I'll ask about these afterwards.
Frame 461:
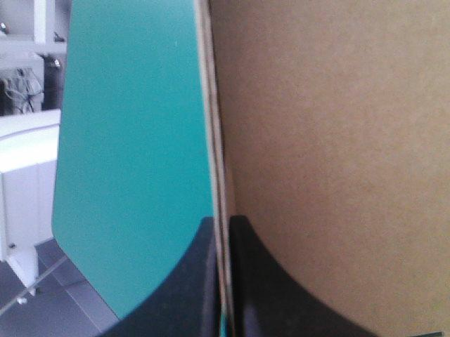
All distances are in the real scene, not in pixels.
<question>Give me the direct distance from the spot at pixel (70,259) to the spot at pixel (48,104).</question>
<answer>Straight line: 6 feet.</answer>
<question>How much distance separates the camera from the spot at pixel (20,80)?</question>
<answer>It's roughly 6 feet from the lens.</answer>
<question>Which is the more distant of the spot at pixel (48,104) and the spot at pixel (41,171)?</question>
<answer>The spot at pixel (48,104) sits farther back.</answer>
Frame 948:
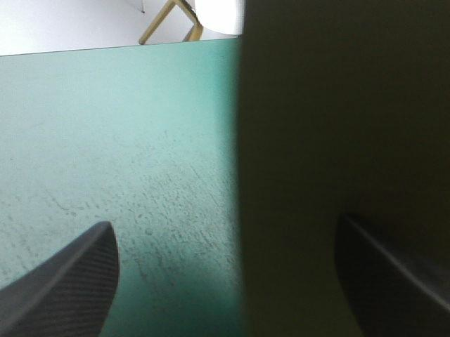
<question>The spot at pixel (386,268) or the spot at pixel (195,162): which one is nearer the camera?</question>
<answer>The nearer one is the spot at pixel (386,268).</answer>
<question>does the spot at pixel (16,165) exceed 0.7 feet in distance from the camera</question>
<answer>Yes</answer>
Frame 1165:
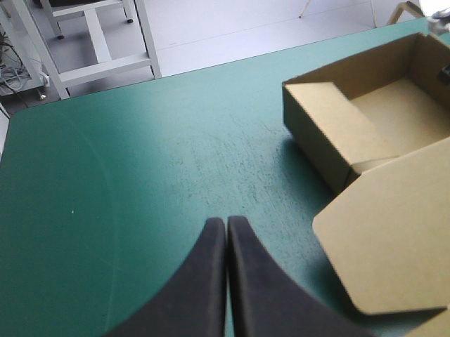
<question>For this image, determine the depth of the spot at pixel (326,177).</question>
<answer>Looks like 2 feet.</answer>
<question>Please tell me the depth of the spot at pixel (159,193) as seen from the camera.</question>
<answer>I'd say 2 feet.</answer>
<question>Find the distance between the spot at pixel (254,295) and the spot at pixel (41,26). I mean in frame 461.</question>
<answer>The distance is about 6 feet.</answer>
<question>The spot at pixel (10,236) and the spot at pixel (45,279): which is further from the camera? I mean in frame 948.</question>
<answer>The spot at pixel (10,236) is farther.</answer>
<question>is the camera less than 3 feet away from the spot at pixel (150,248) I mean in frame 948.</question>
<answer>Yes</answer>
